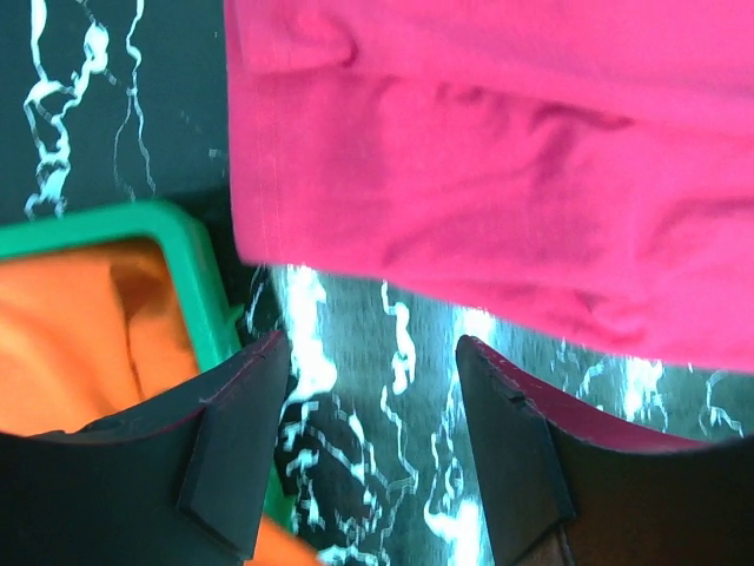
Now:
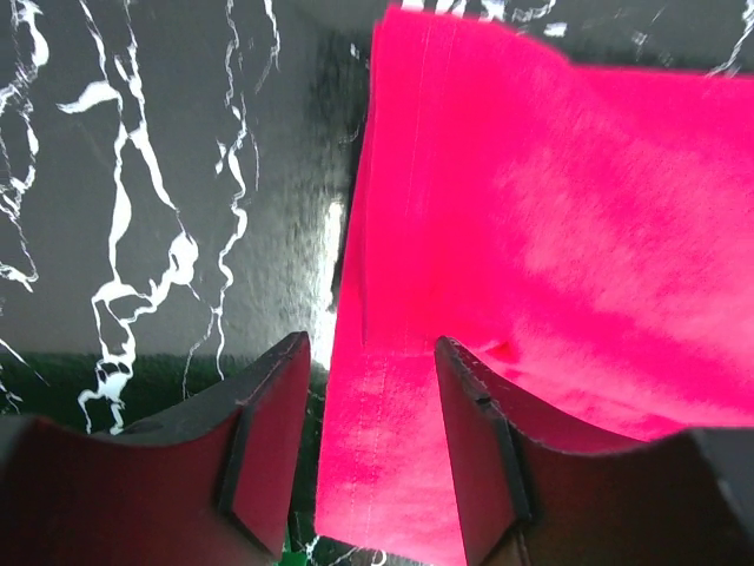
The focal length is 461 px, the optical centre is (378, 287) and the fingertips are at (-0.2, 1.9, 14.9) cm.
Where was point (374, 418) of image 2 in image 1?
[269, 142]
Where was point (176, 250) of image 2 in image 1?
[89, 40]
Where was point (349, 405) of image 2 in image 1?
[247, 135]
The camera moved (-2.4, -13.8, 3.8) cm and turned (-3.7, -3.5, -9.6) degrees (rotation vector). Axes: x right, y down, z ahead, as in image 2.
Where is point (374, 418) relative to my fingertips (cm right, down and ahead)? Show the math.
Same point in image 1: (269, 142)
Lens distortion: small
Corrected for the turn = (269, 142) rotated by (3.7, 3.5, 9.6) degrees = (324, 96)
Disparity in y = 96 - 418 = -322 px
Pixels from centre = 96 - 287 = -191 px
Depth = (focal length * move down - pixels from centre * move ahead) / disparity = (461 * (-13.8) - (-191) * 3.8) / (-322) = (-6361.8 - (-725.8)) / (-322) = -5636 / (-322) = 17.5 cm
Right of the camera = (x - centre x) * depth / focal length = (374 - 378) * 17.5 / 461 = -0.2 cm
Down from the camera = (y - centre y) * depth / focal length = (418 - 287) * 17.5 / 461 = 5.0 cm
Offset = (right, down, depth) - fingertips = (-0.2, 5.0, 17.5) - (-0.2, 1.9, 14.9) = (0.0, 3.1, 2.6) cm
Between the fingers? no
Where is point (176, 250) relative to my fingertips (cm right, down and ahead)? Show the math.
Same point in image 1: (89, 40)
Lens distortion: small
Corrected for the turn = (89, 40) rotated by (3.7, 3.5, 9.6) degrees = (163, -34)
Disparity in y = -34 - 250 = -284 px
Pixels from centre = -34 - 287 = -321 px
Depth = (focal length * move down - pixels from centre * move ahead) / disparity = (461 * (-13.8) - (-321) * 3.8) / (-284) = (-6361.8 - (-1219.8)) / (-284) = -5142 / (-284) = 18.1 cm
Right of the camera = (x - centre x) * depth / focal length = (176 - 378) * 18.1 / 461 = -7.9 cm
Down from the camera = (y - centre y) * depth / focal length = (250 - 287) * 18.1 / 461 = -1.5 cm
Offset = (right, down, depth) - fingertips = (-7.9, -1.5, 18.1) - (-0.2, 1.9, 14.9) = (-7.7, -3.4, 3.2) cm
Between the fingers? no
